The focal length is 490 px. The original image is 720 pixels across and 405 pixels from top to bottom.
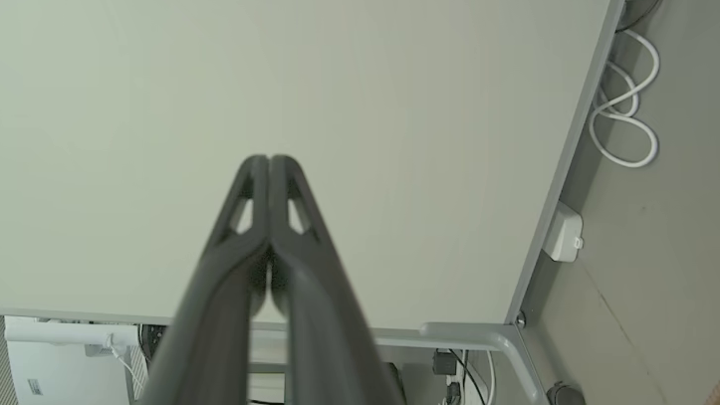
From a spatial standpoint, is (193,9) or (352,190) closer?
(193,9)

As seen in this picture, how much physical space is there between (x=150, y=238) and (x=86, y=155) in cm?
20.0

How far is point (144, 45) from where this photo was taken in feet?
2.173

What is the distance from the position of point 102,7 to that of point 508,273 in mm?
854

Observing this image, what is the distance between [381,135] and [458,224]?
0.777 feet

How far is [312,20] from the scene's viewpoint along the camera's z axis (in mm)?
676

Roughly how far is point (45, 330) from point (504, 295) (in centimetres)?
107.3

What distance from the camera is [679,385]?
73.9cm

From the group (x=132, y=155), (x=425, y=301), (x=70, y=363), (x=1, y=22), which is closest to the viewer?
(x=1, y=22)

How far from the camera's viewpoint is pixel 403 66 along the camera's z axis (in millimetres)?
734

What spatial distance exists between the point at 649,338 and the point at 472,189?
324mm

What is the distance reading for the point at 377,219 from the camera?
2.958ft

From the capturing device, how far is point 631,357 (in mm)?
838

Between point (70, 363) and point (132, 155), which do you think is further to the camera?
point (70, 363)

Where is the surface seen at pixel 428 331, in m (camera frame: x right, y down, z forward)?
(0.135, 0.264, 1.080)

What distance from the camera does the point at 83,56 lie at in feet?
2.158

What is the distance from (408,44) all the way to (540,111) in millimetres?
243

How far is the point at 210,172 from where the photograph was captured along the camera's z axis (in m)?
0.805

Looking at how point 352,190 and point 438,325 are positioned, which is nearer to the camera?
point 352,190

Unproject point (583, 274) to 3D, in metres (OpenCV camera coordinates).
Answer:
(0.389, 0.124, 0.959)

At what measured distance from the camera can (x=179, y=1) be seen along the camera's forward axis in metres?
0.633

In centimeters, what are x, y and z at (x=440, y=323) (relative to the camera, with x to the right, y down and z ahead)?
(15.9, 24.7, 108.1)

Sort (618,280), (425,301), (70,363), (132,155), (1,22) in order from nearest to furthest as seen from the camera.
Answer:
(1,22), (132,155), (618,280), (425,301), (70,363)
